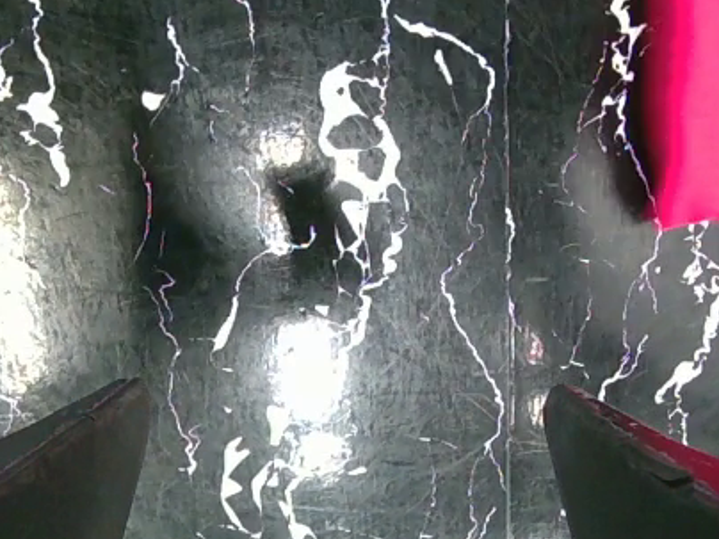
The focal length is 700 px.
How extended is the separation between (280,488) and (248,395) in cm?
3.7

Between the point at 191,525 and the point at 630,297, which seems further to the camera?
the point at 630,297

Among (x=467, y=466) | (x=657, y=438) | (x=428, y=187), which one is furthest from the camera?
(x=467, y=466)

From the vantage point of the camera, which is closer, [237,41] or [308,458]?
[237,41]

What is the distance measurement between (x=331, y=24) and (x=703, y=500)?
0.174 metres

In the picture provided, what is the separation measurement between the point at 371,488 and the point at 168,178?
0.129 m

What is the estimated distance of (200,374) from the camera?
0.740 feet

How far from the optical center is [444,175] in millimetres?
233

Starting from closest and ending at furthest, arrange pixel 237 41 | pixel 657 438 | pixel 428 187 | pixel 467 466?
1. pixel 657 438
2. pixel 237 41
3. pixel 428 187
4. pixel 467 466

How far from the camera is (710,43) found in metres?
0.227

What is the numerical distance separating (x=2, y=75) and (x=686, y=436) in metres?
0.277

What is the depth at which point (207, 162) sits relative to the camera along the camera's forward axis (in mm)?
214

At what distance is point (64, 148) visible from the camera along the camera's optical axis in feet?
0.666

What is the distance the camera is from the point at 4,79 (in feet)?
0.643

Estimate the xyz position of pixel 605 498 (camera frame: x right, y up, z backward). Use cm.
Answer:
(4.2, -3.9, -11.5)

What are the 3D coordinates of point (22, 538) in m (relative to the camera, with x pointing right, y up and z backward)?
(-0.046, -0.037, -0.092)

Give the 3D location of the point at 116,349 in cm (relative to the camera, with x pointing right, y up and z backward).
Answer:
(-7.7, -2.5, -21.7)

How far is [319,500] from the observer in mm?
245

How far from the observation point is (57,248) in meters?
0.208

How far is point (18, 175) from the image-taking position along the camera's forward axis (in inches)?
7.92

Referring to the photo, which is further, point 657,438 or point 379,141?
point 379,141

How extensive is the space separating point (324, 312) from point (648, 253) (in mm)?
123

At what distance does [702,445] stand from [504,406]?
95mm
